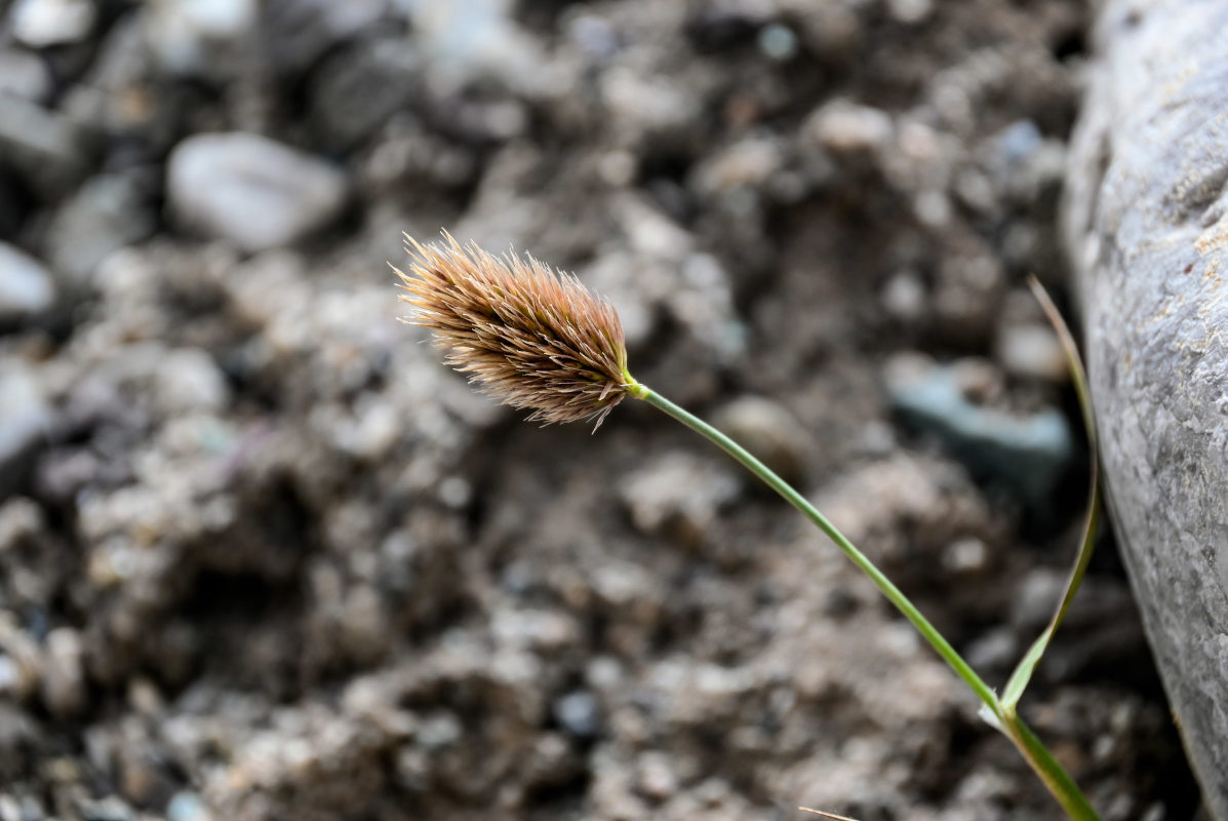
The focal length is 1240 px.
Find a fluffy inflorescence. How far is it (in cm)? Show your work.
Location: (518, 328)
Edge pixels: (405, 247), (624, 395)
Size in pixels = √((624 − 405)² + (395 − 247)²) = 264 px
True size ≈ 2.9 cm
Distance = focal length × true size / size in pixels = 1240 × 2.9 / 264 = 13.6 cm
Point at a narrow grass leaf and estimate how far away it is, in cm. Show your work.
Location: (1093, 509)
Edge pixels: (1012, 712), (1045, 291)
Size in pixels = √((1045 − 1012)² + (712 − 291)²) = 422 px
True size ≈ 4.9 cm
Distance = focal length × true size / size in pixels = 1240 × 4.9 / 422 = 14.4 cm
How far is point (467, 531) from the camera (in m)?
0.211
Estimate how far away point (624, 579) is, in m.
0.207
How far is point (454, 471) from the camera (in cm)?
21.2
